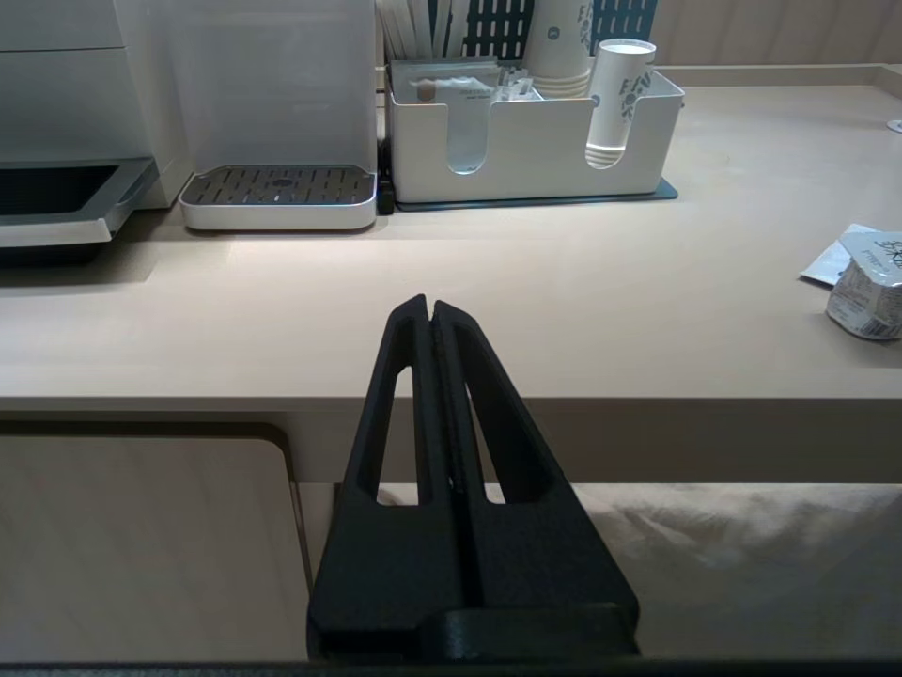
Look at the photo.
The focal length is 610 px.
In the image, which direction should the cup be nudged to increase its distance from the white packet located at x=825, y=271, left or right? Answer: left
If the picture were mirrored vertically, on which side of the cup would the white packet located at x=825, y=271 show up, left or right? Answer: right
If the photo is rotated 90 degrees clockwise, which ends up farther left: the cup or the white packet located at x=825, y=271? Answer: the white packet
